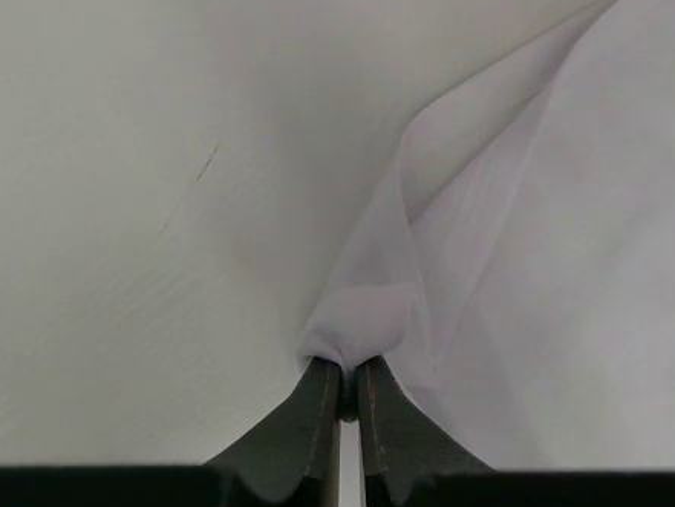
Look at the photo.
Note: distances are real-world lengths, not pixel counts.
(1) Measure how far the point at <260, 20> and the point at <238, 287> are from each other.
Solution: About 0.110 meters
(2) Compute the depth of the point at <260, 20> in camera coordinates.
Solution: About 0.253 meters
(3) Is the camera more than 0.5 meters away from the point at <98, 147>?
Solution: No
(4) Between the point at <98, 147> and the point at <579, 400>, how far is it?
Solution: About 0.231 meters
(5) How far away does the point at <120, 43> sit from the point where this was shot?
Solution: About 0.256 meters
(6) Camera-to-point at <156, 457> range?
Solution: About 0.256 meters
